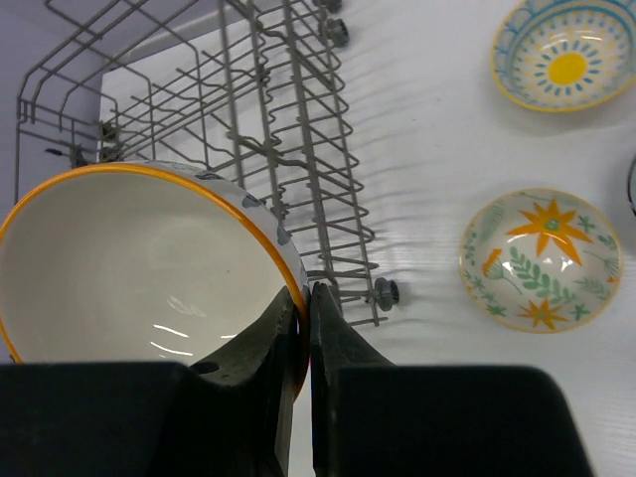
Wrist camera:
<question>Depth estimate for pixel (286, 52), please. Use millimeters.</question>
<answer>It's 513 millimeters away.</answer>
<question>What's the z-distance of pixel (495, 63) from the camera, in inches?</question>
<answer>I'd say 14.1 inches.</answer>
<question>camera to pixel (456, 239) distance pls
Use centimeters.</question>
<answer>Roughly 40.9 centimeters.</answer>
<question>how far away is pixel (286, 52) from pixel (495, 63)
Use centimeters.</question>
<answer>approx 27.1 centimeters</answer>
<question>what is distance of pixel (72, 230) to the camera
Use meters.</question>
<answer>Maybe 0.144 meters.</answer>
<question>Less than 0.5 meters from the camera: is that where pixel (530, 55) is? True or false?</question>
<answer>true</answer>
